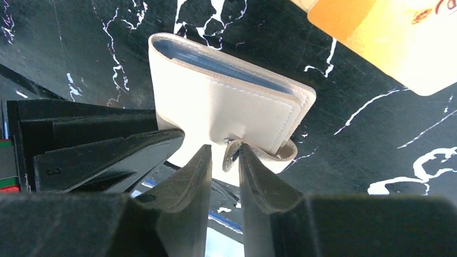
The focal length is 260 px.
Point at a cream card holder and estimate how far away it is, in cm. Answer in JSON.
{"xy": [228, 101], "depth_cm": 12.3}
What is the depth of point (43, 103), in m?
0.142
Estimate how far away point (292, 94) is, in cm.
11.4
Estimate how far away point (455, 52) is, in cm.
7.9
